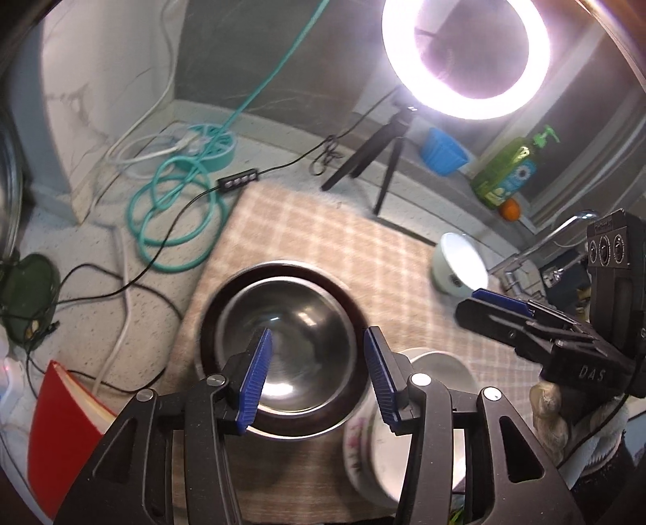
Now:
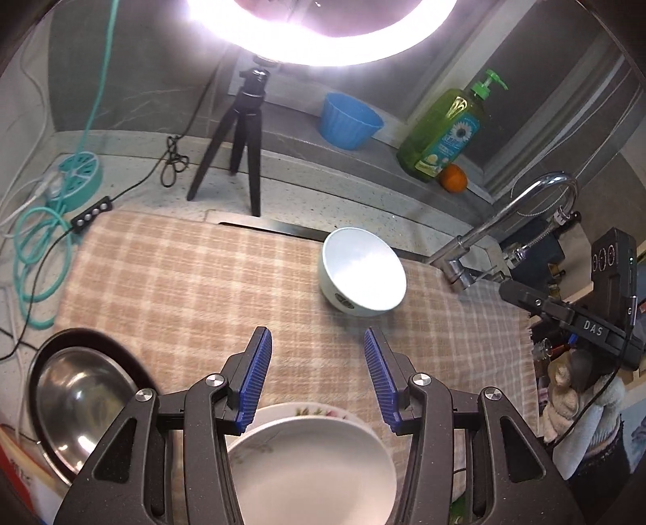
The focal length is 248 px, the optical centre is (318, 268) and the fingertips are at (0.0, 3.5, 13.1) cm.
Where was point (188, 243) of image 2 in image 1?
[339, 223]
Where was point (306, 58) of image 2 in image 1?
[444, 107]
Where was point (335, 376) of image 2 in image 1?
[440, 339]
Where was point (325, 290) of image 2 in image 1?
[438, 274]
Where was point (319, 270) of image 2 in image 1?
[432, 261]
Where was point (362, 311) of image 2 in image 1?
[465, 292]
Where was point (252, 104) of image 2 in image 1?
[402, 130]
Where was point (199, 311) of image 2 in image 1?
[354, 275]
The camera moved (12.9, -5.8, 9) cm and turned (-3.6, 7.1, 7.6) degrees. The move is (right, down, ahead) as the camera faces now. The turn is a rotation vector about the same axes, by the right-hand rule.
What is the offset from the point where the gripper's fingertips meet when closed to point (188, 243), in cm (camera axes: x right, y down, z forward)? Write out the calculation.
In image 1: (339, 223)
Lens distortion: too large to triangulate
Depth by eye ≈ 26.3 cm
Right of the camera ≈ -15.3 cm
Down from the camera ≈ -2.9 cm
Offset = (right, down, depth) - fingertips = (-15.3, -2.9, 26.3) - (0.0, 3.5, 13.1) = (-15.3, -6.4, 13.2) cm
Would closing now pinch that exact spot? no
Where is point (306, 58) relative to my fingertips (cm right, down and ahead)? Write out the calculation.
In image 1: (444, 107)
Lens distortion: too large to triangulate
Depth by eye ≈ 17.6 cm
Right of the camera ≈ -1.2 cm
Down from the camera ≈ -20.3 cm
Offset = (right, down, depth) - fingertips = (-1.2, -20.3, 17.6) - (0.0, 3.5, 13.1) = (-1.2, -23.8, 4.5) cm
Would closing now pinch that exact spot? no
